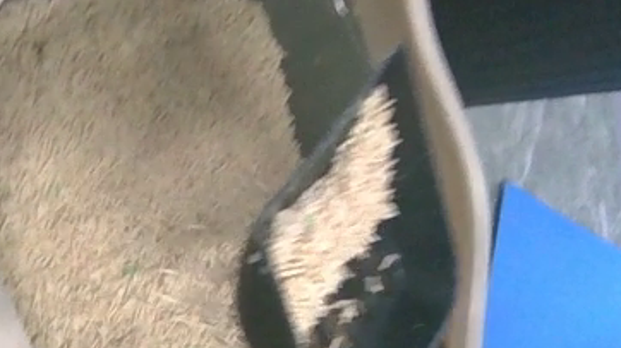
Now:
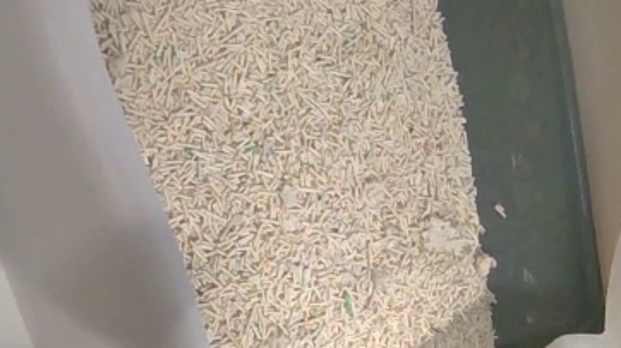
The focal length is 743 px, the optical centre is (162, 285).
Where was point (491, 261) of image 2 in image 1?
out of view
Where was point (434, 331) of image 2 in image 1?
out of view
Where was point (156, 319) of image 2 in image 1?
out of view
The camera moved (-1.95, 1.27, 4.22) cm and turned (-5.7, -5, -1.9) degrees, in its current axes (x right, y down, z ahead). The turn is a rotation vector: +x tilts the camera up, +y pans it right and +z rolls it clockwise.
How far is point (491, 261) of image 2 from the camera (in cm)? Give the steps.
Same point in image 1: out of view, so can't triangulate
Depth ≈ 37.9 cm
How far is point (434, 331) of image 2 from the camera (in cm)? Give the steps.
Same point in image 1: out of view, so can't triangulate
Depth ≈ 37.1 cm
